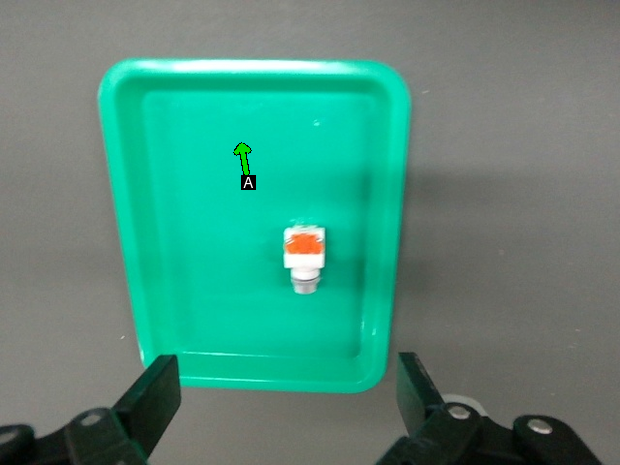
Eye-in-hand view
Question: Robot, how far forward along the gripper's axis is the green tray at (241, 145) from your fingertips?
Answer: About 7.9 inches

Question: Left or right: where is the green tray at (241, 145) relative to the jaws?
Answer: Left

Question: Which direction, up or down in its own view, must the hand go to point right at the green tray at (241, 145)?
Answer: Up

